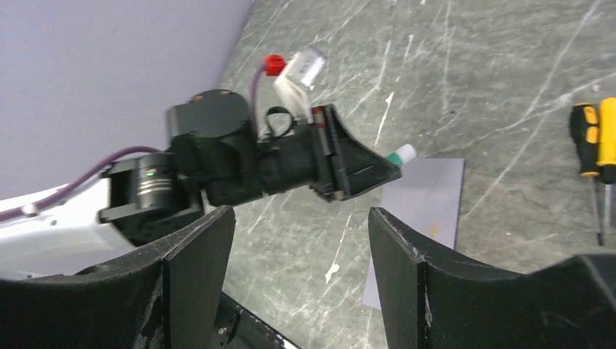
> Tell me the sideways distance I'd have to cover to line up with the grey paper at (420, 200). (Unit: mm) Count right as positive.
+155
